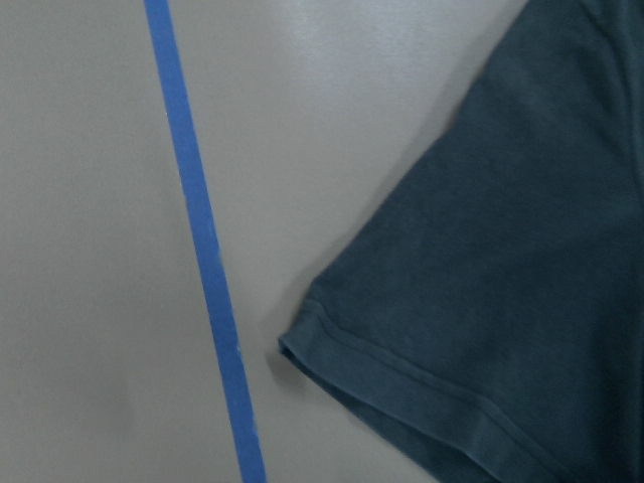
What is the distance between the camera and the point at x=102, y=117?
8 in from the camera.
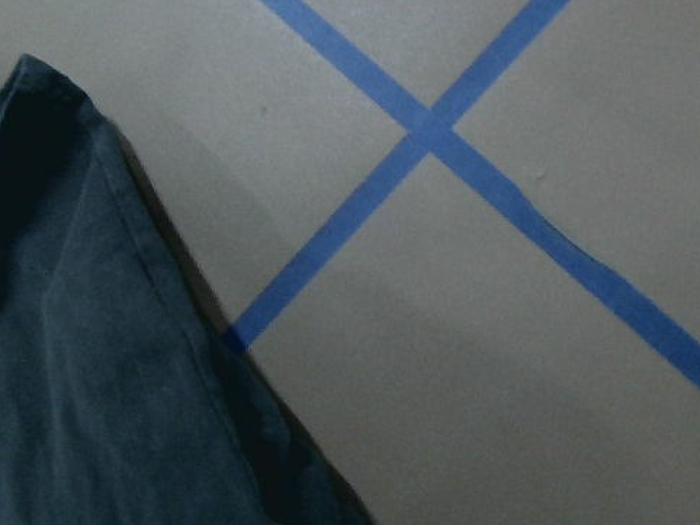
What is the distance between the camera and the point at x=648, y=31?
8 in from the camera.
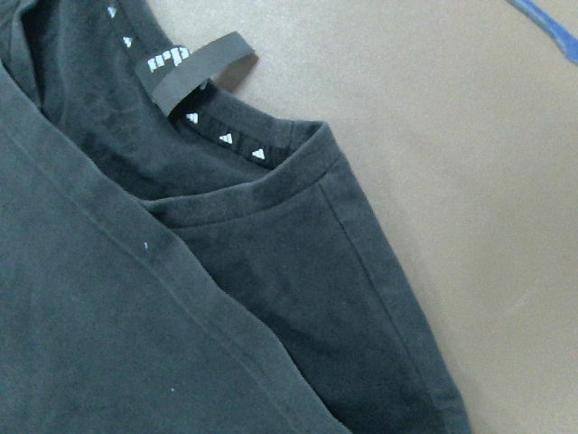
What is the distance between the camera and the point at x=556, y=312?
7 in from the camera.
